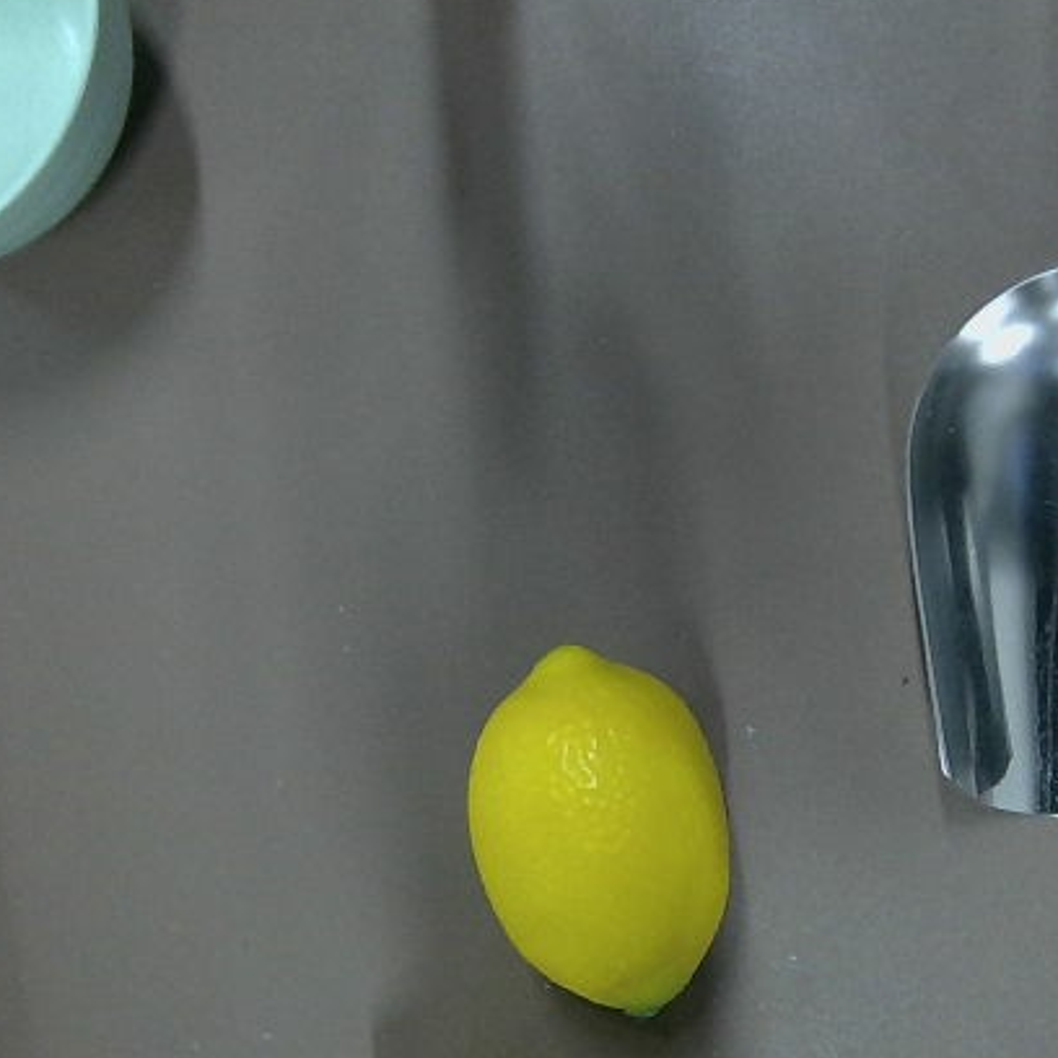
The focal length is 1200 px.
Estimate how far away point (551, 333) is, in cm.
35.6
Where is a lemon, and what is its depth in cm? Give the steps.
Location: (600, 825)
Endpoints: (599, 657), (599, 1002)
Size in pixels = 1002 − 657 = 345 px
Actual size ≈ 8.4 cm
Distance from the camera = focal length × actual size ÷ size in pixels = 1200 × 8.4 ÷ 345 = 29.2 cm
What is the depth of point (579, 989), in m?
0.297
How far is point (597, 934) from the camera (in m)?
0.285
